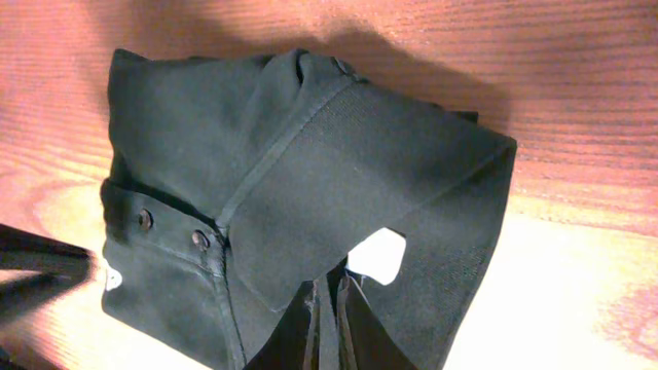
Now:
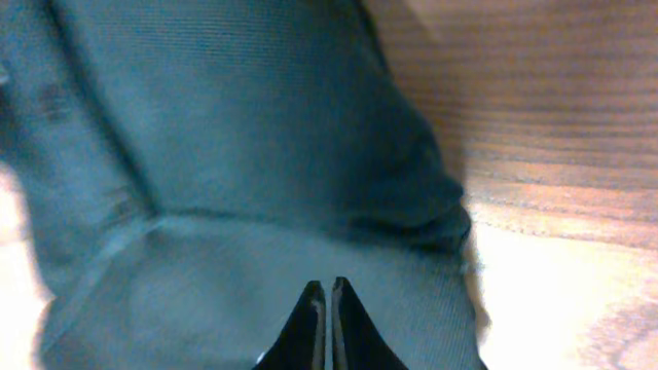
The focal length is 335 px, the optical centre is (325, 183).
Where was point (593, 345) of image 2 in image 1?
[614, 321]
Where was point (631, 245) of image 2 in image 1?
[644, 233]
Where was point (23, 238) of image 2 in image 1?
hidden
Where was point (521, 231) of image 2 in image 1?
[549, 219]
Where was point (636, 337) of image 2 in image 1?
[653, 314]
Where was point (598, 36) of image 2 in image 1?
[608, 69]
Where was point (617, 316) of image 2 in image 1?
[635, 294]
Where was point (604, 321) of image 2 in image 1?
[623, 298]
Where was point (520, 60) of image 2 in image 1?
[547, 85]
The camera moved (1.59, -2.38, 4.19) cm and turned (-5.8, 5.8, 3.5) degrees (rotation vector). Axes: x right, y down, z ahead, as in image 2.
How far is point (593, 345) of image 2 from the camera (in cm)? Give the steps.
Match in image 1: (614, 321)
Lens distortion: small
Without the rotation = (614, 321) rotated by (5.8, -5.8, -3.5) degrees = (558, 259)
Shift in y = 259 - 345 = -86 px
Pixels from centre = 259 - 183 = 76 px
Depth = (focal length × move down - pixels from centre × move ahead) / shift = (335 × (-2.38) - 76 × 4.19) / (-86) = (-797.3 - 318.44) / (-86) = -1115.74 / (-86) = 13.0 cm
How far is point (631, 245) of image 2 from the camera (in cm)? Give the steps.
Match in image 1: (644, 233)
Lens distortion: small
Without the rotation = (644, 233) rotated by (5.8, -5.8, -3.5) degrees = (584, 179)
Shift in y = 179 - 245 = -66 px
Pixels from centre = 179 - 183 = -4 px
Depth = (focal length × move down - pixels from centre × move ahead) / shift = (335 × (-2.38) - (-4) × 4.19) / (-66) = (-797.3 - (-16.76)) / (-66) = -780.54 / (-66) = 11.8 cm
